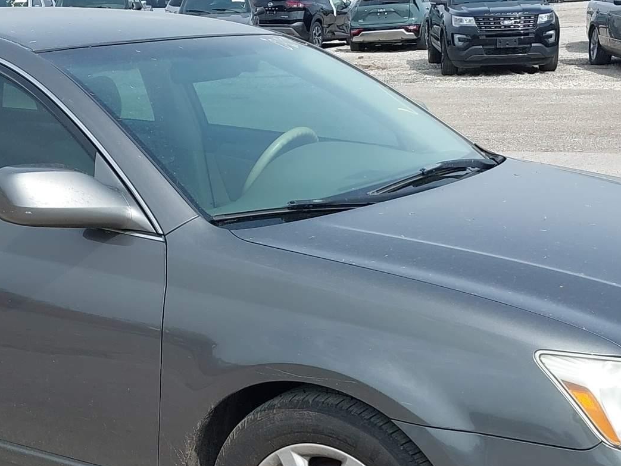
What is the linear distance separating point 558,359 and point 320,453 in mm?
675

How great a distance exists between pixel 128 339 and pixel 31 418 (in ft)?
1.63

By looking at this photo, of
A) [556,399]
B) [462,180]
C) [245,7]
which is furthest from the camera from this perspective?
[245,7]

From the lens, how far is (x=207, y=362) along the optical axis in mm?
3635

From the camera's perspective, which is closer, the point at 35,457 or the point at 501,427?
the point at 501,427

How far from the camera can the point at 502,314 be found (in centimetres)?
330

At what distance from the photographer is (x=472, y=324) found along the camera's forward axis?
130 inches

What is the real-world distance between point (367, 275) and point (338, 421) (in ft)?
1.28

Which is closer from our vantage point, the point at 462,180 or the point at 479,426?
the point at 479,426

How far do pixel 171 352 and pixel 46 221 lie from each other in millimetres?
511

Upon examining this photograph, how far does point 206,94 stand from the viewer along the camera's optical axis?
4442 millimetres

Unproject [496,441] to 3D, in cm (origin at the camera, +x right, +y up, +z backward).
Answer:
(45, -50, -321)

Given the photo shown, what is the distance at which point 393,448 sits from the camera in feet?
10.9

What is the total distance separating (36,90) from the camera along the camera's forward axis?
13.7 feet

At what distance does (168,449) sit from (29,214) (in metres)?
0.77

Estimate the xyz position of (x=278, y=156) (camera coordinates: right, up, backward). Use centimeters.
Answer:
(-10, 24, -428)

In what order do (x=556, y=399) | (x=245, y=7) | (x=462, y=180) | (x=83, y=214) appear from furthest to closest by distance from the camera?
(x=245, y=7), (x=462, y=180), (x=83, y=214), (x=556, y=399)

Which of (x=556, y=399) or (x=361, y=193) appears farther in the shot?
(x=361, y=193)

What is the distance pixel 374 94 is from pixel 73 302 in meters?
1.67

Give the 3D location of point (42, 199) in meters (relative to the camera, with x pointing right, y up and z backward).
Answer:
(-0.75, 0.09, -3.72)

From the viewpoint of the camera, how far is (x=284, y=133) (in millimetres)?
4430

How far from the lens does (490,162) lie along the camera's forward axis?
4865 millimetres

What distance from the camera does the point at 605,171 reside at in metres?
11.9
